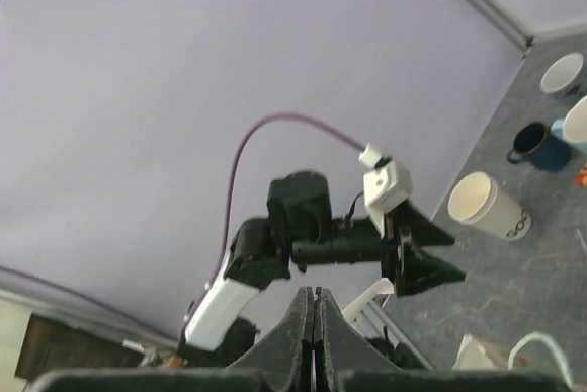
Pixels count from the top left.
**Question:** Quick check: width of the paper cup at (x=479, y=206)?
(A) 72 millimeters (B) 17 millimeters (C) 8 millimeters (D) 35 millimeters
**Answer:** (A)

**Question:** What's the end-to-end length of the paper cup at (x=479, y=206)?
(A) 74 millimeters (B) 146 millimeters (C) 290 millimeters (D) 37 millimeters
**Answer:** (B)

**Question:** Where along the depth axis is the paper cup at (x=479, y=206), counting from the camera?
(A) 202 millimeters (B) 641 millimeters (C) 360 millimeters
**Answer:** (B)

